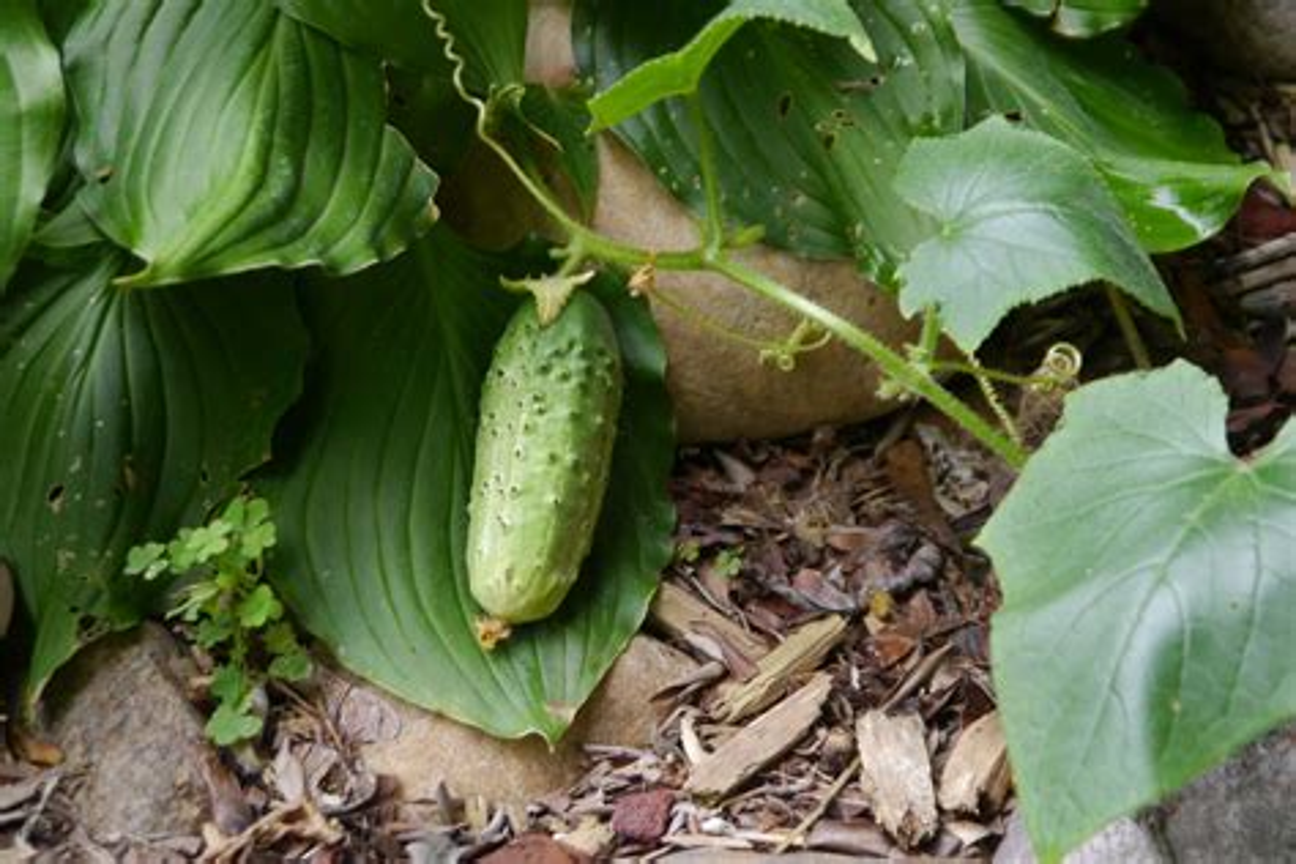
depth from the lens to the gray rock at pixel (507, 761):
849 mm
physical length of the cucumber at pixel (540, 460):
122 mm
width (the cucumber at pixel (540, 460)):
47 mm
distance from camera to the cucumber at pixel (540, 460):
837 mm
